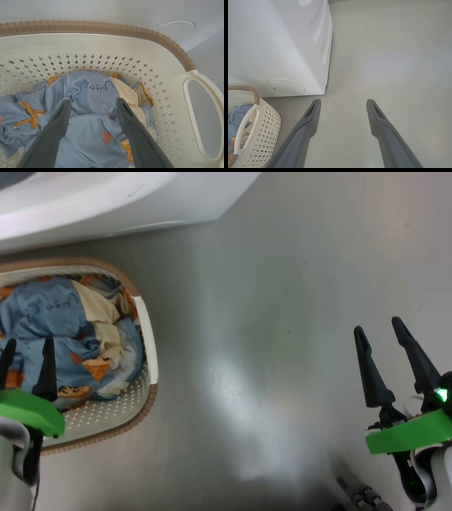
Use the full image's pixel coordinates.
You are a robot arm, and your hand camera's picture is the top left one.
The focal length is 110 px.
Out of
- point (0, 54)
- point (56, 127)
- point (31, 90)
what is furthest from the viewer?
point (31, 90)

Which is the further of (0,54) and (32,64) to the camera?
(32,64)

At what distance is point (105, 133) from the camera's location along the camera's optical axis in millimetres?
165

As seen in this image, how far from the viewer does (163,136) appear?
0.635ft

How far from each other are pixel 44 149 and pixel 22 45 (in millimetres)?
120

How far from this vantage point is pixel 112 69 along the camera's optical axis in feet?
0.681

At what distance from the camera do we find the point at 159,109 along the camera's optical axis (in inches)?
7.92

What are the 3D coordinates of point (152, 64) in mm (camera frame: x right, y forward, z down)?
(60, 182, -29)

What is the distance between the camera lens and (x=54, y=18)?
0.121 meters

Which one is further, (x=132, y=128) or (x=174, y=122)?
(x=174, y=122)

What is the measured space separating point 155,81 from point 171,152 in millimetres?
106

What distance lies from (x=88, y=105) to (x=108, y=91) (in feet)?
0.127

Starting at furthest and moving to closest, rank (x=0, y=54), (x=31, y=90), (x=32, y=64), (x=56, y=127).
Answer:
(x=31, y=90) > (x=32, y=64) > (x=0, y=54) > (x=56, y=127)

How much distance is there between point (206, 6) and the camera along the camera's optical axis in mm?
158

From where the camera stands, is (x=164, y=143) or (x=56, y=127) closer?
(x=56, y=127)

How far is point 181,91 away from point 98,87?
0.373 feet

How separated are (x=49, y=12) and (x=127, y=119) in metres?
0.130

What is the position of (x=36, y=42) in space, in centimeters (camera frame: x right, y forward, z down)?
(-8.8, 12.4, -4.9)

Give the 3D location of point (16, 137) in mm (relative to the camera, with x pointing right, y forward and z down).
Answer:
(-138, 152, 79)

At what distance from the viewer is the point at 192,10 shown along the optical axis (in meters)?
0.161

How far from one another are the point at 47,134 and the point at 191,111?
0.549ft

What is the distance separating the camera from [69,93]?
0.167 metres

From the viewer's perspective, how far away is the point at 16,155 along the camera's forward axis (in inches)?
6.51
